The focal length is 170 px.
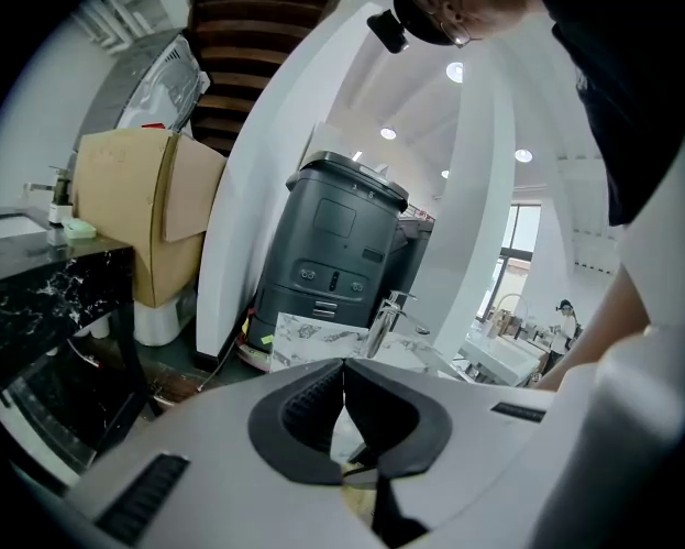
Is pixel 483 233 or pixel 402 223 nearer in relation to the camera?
pixel 483 233

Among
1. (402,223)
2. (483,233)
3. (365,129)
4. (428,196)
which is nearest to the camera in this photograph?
(483,233)

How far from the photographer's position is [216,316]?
0.53 metres

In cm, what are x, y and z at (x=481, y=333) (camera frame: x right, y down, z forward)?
(89.5, 38.0, 85.6)

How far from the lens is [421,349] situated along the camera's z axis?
0.45 meters

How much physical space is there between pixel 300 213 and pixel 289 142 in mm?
533

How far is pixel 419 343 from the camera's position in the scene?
466mm

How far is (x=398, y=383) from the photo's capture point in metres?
0.07

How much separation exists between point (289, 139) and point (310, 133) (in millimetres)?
903

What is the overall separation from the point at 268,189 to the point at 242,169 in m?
0.34

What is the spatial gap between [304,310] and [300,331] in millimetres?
332

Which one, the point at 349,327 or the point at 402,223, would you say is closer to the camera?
the point at 349,327

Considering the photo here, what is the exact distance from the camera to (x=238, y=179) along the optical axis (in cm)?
44.6

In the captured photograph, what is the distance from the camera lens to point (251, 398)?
2.09 inches

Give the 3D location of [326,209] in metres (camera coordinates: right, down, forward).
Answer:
(-0.064, -0.254, 0.624)

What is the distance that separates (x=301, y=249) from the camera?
636 millimetres

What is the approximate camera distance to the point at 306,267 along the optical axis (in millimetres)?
653

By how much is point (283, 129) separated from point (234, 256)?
1.900 feet

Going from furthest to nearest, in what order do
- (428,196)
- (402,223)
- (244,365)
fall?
(428,196) → (402,223) → (244,365)

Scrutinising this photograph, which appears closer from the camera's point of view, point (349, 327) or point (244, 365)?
point (349, 327)

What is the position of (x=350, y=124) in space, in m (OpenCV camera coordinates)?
(0.230, -4.435, 3.965)

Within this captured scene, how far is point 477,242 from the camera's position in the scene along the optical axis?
18.94 inches

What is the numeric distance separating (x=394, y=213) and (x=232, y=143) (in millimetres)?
2112
